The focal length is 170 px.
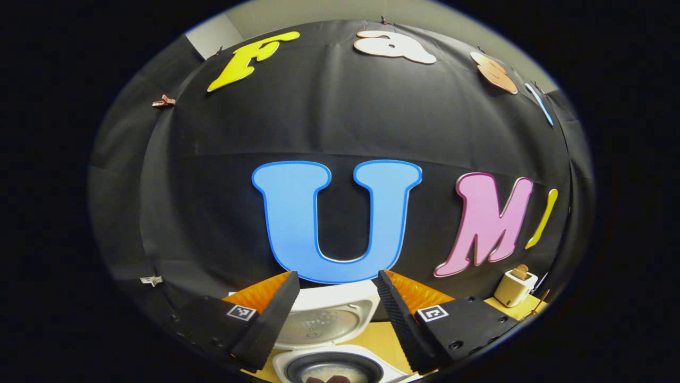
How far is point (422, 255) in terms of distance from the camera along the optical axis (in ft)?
1.089

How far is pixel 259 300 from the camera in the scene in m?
0.084

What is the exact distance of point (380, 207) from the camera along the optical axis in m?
0.315

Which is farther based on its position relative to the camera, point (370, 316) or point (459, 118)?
point (459, 118)

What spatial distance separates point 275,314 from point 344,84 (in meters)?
0.416

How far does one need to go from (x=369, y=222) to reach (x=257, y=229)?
0.244 meters

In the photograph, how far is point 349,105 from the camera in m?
0.297

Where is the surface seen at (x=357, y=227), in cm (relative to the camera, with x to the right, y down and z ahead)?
(3.5, 7.3, 32.8)

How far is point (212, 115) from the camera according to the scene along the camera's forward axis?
318 millimetres

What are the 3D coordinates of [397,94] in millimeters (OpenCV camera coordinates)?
(122, -241, 286)

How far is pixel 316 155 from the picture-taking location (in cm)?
31.2

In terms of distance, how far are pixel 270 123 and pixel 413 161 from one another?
305mm

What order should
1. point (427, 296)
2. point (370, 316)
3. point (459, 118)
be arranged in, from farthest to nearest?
point (459, 118), point (370, 316), point (427, 296)

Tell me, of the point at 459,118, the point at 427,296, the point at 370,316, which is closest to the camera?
the point at 427,296

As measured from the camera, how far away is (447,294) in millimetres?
365

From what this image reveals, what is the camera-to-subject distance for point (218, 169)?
0.331 m

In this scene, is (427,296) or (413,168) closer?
(427,296)

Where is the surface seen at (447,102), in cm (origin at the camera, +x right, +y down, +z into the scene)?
(24.5, -23.8, 27.6)

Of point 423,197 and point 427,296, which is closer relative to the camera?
point 427,296

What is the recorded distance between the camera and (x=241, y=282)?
386 mm

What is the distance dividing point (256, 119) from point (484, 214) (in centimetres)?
58.9

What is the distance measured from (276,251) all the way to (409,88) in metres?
0.512

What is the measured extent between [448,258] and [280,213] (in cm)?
41.1
